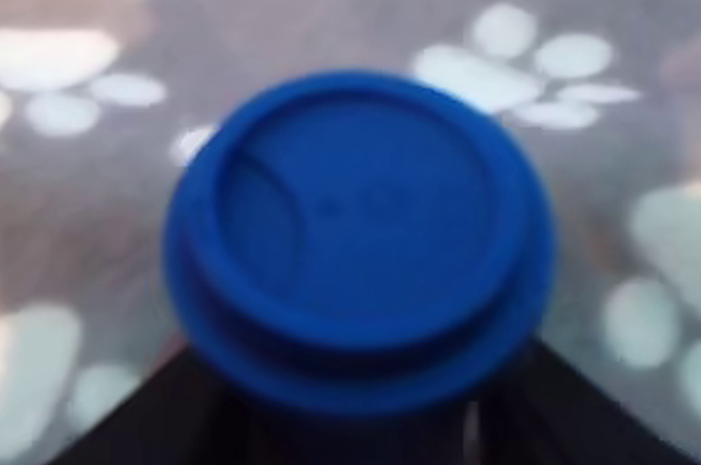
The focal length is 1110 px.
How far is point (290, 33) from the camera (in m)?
0.169
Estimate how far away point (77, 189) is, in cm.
14.8
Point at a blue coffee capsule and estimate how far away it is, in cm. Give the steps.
Pixel: (361, 241)
Edge pixels: (316, 420), (401, 80)
Size in pixels = √((401 - 316)² + (420 - 80)²) = 350 px
Actual size ≈ 3.3 cm
Distance from the camera = focal length × actual size / size in pixels = 1110 × 3.3 / 350 = 10.5 cm
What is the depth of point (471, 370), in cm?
9.5
